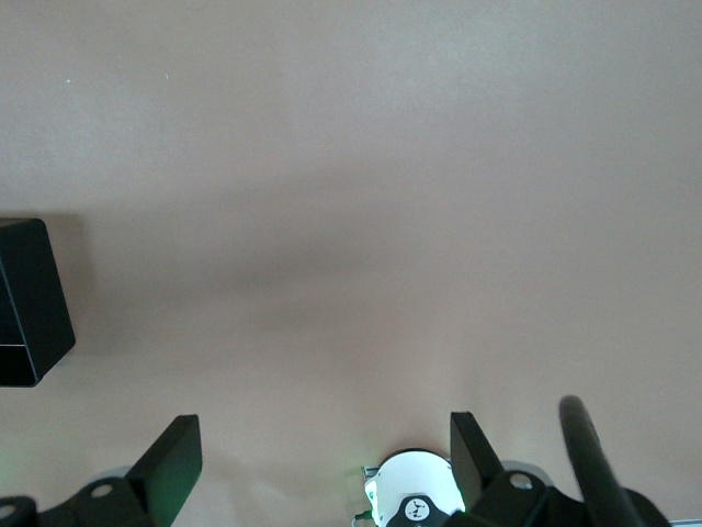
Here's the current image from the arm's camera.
Query: Not the pixel distance, the real one: how far is the surface at (76,289) from the surface at (242,124)?
[A] 0.396 m [B] 0.230 m
Result: [A] 0.396 m
Query: the surface at (112,441) further than 1 m from cam
[A] Yes [B] No
Result: [B] No
Query: Quick one: how much further out is the surface at (207,496) than the surface at (76,289)?
[A] 0.144 m [B] 0.226 m
Result: [A] 0.144 m
Query: Is the surface at (242,124) set back farther from the camera than the surface at (497,413)?
[A] No [B] Yes
Result: [A] No
Query: Quick one: depth of the surface at (246,175)?
[A] 0.393 m [B] 0.609 m
Result: [B] 0.609 m
Query: The surface at (598,93) — depth?
[A] 0.827 m [B] 0.237 m [C] 0.545 m [D] 0.359 m
Result: [C] 0.545 m
